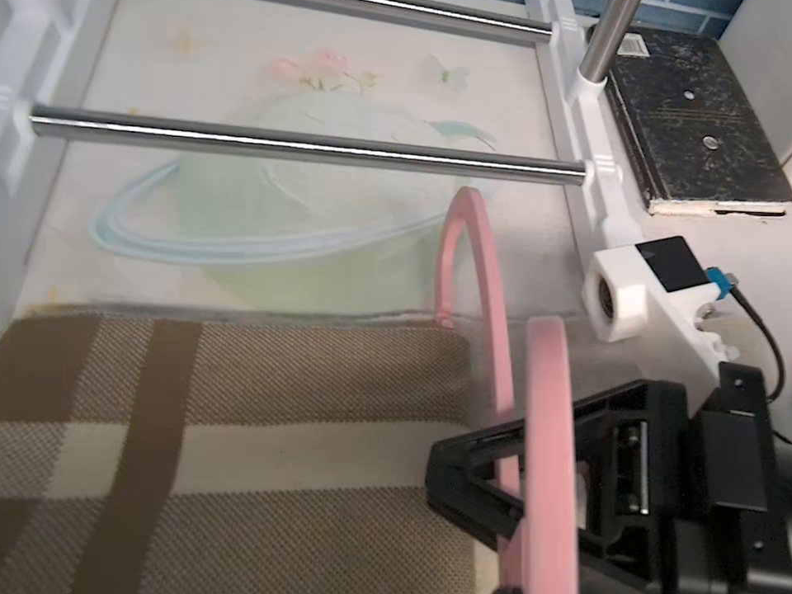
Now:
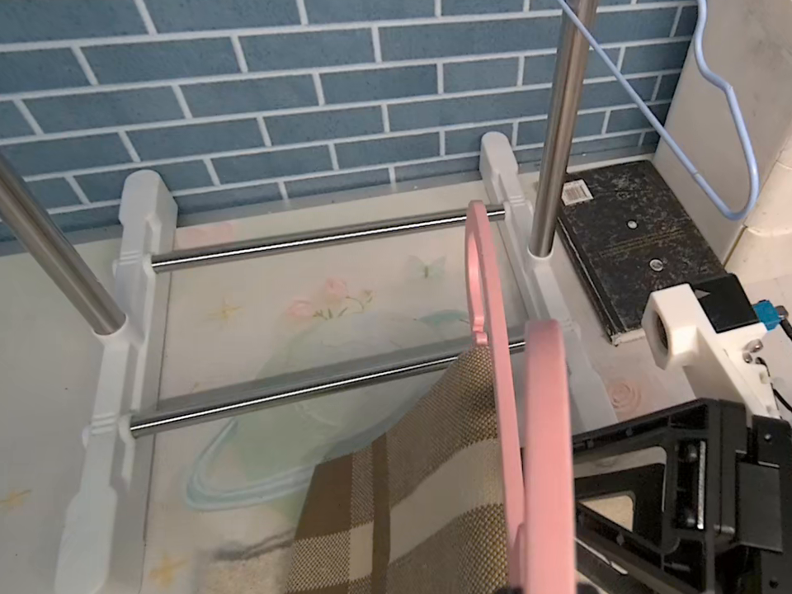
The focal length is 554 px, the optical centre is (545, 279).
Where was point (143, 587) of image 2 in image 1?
[10, 320]
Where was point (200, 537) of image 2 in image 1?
[104, 282]
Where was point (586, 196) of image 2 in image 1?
[642, 52]
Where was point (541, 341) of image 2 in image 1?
moved
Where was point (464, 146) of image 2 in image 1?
out of view
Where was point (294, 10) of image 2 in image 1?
out of view
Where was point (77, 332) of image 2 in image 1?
out of view
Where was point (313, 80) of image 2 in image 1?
out of view
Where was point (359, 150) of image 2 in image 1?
out of view
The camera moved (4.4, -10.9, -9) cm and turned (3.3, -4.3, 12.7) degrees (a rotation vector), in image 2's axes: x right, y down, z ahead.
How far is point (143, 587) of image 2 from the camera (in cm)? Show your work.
Same point in image 1: (10, 320)
Lens distortion: small, but non-square pixels can throw off triangulation
Depth by eye ≈ 39.1 cm
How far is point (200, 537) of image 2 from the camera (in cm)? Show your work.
Same point in image 1: (104, 282)
Lens distortion: small, but non-square pixels can throw off triangulation
Depth by eye ≈ 41.3 cm
